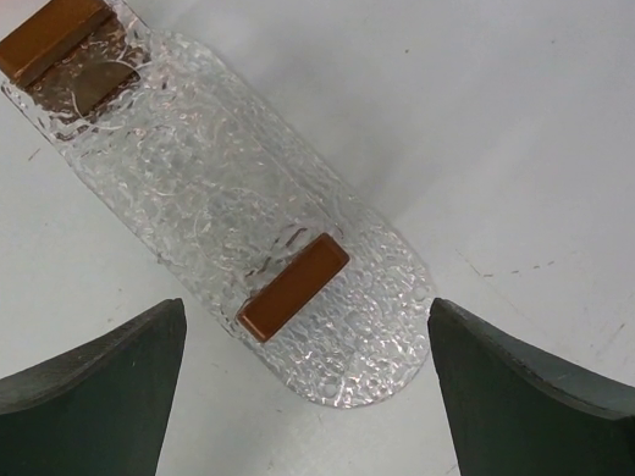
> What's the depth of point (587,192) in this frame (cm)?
32.8 cm.
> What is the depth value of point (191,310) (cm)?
29.4 cm.
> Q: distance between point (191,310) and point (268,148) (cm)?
11.4 cm.
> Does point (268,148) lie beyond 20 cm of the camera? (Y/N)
Y.
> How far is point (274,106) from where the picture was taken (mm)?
316 mm.
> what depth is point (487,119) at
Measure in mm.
329 mm.
